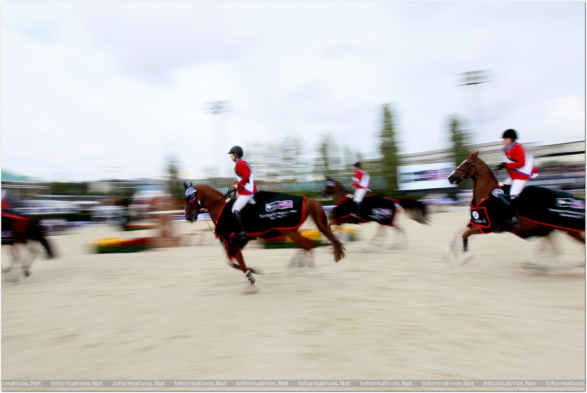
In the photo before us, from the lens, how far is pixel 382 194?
36844 millimetres

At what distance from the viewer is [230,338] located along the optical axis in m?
3.88

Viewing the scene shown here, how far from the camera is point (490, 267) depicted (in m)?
6.79

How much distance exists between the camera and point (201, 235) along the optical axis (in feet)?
39.0

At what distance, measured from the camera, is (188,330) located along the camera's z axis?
4.14m

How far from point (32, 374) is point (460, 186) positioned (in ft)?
122

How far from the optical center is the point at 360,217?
9.27 metres

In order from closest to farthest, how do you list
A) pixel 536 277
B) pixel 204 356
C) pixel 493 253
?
pixel 204 356
pixel 536 277
pixel 493 253

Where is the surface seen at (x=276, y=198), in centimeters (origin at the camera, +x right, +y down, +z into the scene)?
(-29, 4, 614)

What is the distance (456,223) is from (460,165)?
31.5 ft

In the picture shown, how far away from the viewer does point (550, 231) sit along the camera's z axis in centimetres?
603

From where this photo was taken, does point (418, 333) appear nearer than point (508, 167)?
Yes

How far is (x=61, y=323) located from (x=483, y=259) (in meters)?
7.62

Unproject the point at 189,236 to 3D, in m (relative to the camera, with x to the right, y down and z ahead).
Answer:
(-3.45, 1.31, 11.83)

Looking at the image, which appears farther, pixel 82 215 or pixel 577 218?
pixel 82 215

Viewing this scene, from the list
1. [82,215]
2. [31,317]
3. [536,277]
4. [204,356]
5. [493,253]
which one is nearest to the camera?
[204,356]

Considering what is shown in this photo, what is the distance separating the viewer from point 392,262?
25.5 ft

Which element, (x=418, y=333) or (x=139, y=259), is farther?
(x=139, y=259)

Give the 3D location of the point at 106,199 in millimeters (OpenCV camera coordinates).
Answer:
(-13719, 201, 26219)

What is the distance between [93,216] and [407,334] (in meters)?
24.7

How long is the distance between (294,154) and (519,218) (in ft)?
116

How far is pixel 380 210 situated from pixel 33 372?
7592 millimetres

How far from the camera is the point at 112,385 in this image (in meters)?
3.04
